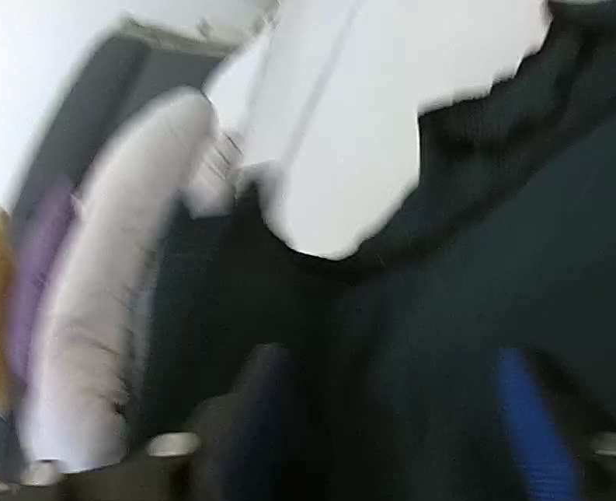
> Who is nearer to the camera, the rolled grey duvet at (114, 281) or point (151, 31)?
rolled grey duvet at (114, 281)
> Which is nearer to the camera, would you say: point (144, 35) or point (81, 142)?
point (81, 142)
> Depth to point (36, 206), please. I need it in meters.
1.48
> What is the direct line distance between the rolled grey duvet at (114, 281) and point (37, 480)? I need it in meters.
0.80
